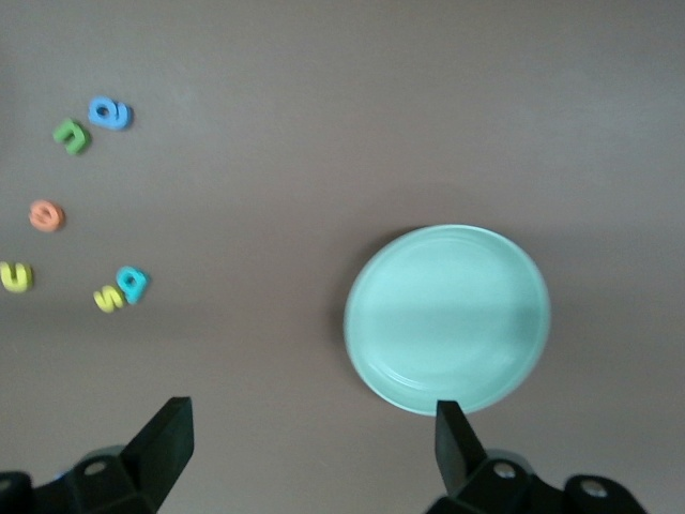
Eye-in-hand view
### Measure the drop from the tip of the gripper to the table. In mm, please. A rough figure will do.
254mm

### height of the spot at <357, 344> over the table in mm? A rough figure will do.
20mm

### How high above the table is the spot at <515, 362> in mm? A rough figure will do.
18mm

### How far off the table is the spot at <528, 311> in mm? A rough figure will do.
15mm

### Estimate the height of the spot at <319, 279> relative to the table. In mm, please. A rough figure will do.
0mm

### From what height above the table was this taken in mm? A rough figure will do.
401mm

